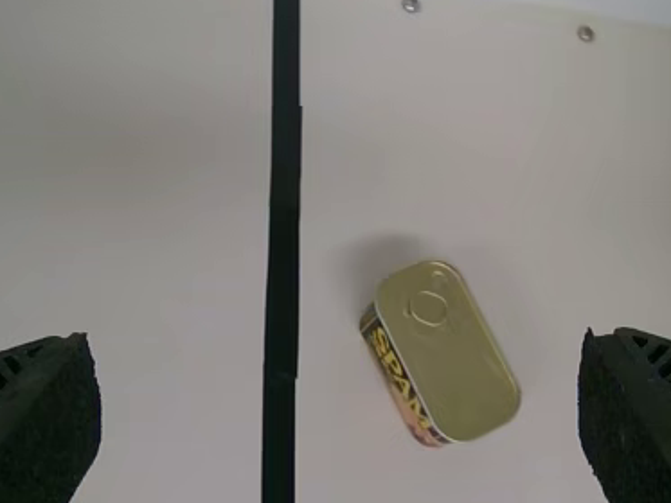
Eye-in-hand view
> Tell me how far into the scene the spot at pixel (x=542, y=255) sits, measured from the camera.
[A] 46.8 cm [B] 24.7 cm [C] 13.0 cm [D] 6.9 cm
[A] 46.8 cm
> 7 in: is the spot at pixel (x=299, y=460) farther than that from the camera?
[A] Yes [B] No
[A] Yes
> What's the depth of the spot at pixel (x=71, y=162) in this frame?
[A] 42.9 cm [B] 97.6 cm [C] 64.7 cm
[A] 42.9 cm
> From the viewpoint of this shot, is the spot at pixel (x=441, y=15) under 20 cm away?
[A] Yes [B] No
[B] No
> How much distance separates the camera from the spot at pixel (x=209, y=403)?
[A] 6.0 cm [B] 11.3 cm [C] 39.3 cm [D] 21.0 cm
[C] 39.3 cm
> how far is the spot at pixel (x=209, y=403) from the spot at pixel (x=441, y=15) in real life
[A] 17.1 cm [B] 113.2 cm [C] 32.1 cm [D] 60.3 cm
[C] 32.1 cm
